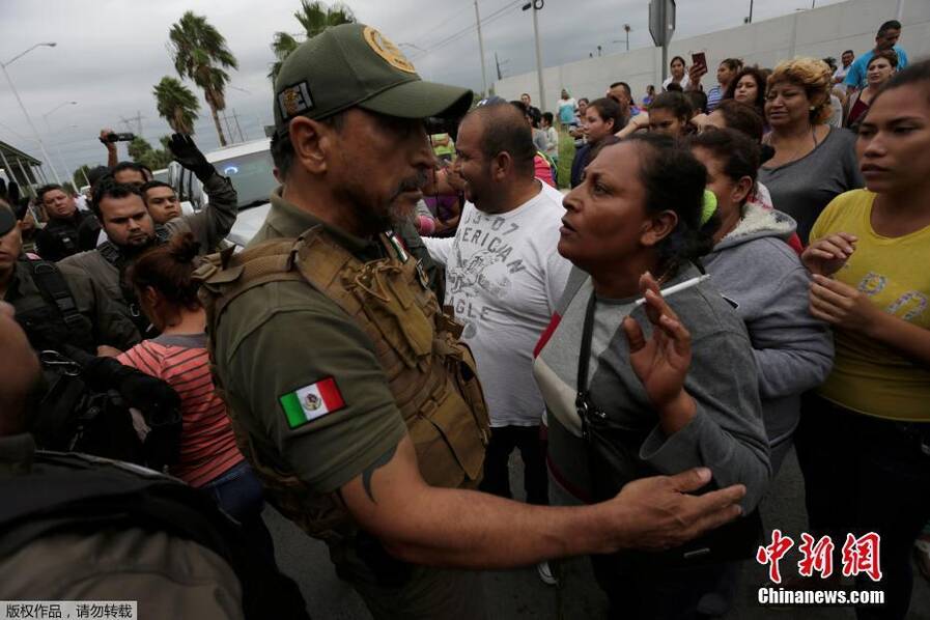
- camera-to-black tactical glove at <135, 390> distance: 1194 mm
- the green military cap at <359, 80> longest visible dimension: 306 mm
